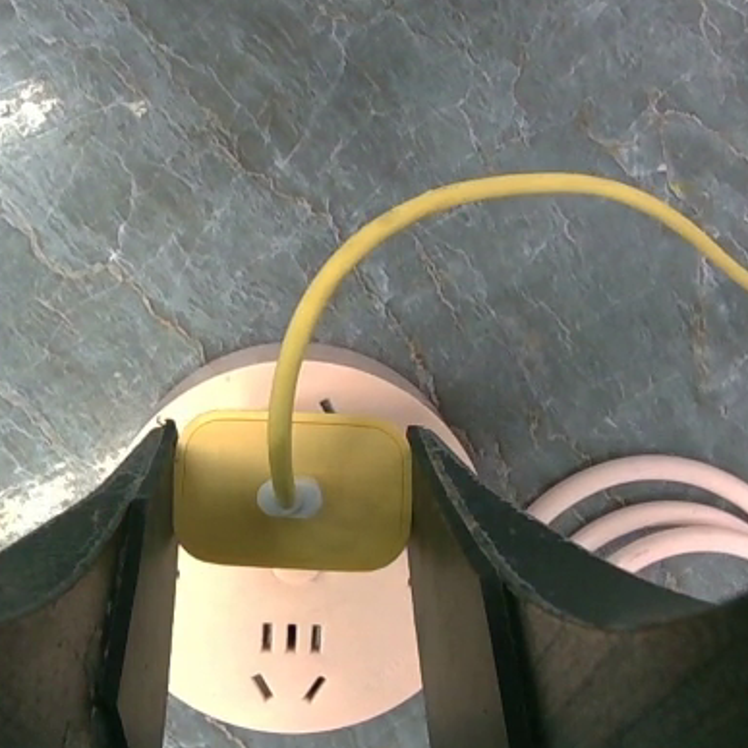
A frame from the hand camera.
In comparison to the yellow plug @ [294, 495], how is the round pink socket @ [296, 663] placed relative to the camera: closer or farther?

Farther

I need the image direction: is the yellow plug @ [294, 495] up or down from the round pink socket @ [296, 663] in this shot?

Up

